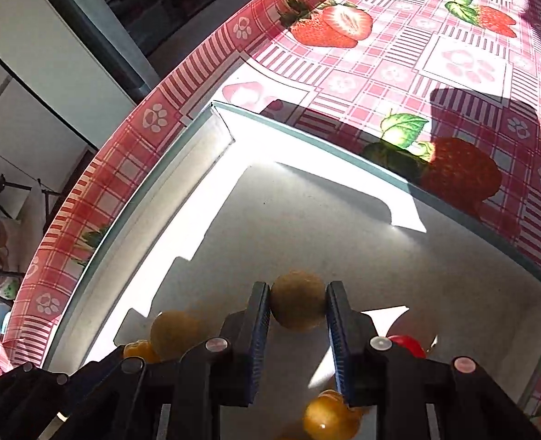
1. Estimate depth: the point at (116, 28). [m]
0.833 meters
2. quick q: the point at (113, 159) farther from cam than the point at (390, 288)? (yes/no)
yes
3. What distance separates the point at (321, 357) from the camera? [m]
0.115 meters
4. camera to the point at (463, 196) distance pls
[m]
0.125 meters
